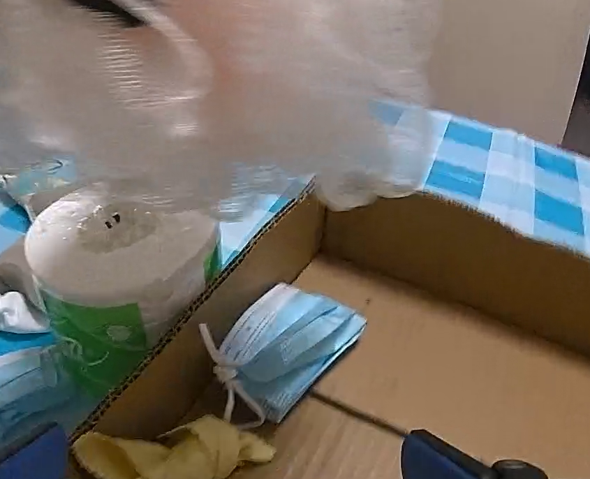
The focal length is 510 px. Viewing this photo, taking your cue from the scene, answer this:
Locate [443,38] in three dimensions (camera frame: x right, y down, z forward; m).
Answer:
(0.608, -0.821, 1.942)

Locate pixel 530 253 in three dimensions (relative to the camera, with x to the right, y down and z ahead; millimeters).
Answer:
(147, 5, 301)

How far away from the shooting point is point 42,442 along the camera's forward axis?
104 millimetres

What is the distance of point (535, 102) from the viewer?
1923 mm

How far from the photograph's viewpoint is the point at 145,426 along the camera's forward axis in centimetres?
22.1

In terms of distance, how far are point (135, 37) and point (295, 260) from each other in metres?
0.246

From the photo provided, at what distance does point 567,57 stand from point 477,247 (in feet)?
6.200

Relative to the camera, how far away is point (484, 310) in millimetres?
334

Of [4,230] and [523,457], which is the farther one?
[4,230]

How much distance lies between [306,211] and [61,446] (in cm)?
23.6

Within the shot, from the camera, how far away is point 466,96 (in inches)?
80.32

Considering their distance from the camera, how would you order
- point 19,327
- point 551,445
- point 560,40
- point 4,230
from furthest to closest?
point 560,40, point 4,230, point 19,327, point 551,445

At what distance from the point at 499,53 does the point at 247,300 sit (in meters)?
1.972

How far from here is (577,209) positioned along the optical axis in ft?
1.572

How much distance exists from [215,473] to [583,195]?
1.570 feet

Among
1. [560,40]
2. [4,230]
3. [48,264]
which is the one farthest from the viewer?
[560,40]

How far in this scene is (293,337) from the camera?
0.833 feet

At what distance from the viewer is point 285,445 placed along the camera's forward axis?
25.1 cm

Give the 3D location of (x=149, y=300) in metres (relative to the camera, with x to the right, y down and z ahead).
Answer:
(-0.065, 0.027, 0.224)

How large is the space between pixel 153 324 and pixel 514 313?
23.1 cm

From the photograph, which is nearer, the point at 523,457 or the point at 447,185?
the point at 523,457

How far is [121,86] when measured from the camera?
0.103 metres

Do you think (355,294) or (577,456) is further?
(355,294)
